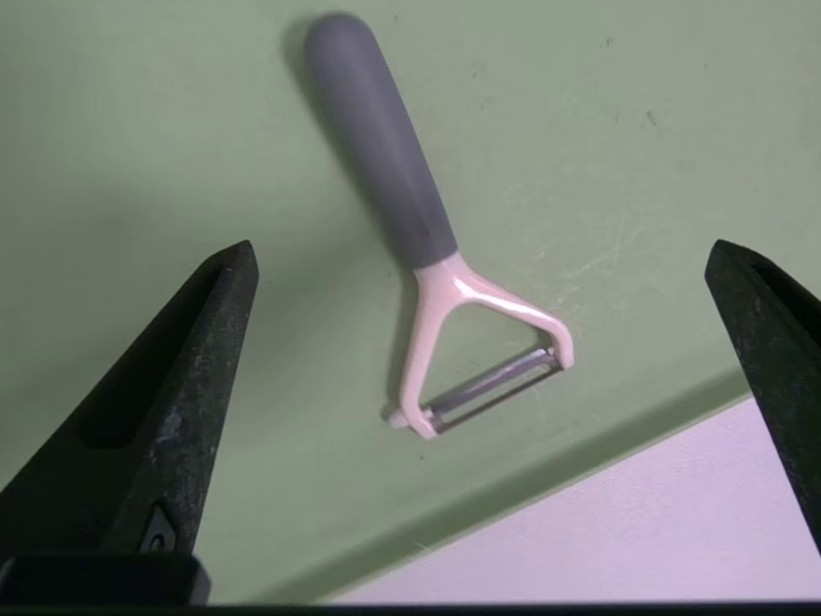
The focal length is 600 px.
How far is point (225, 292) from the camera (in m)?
0.103
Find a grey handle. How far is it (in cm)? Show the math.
Pixel: (357, 90)
Edges: (326, 16), (433, 263)
Span in pixels = √((433 − 326)² + (263 − 16)²) = 269 px
True span ≈ 8.7 cm
Depth = focal length × true span / span in pixels = 600 × 8.7 / 269 = 19.4 cm
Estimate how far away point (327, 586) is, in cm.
22.1
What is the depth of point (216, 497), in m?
0.212
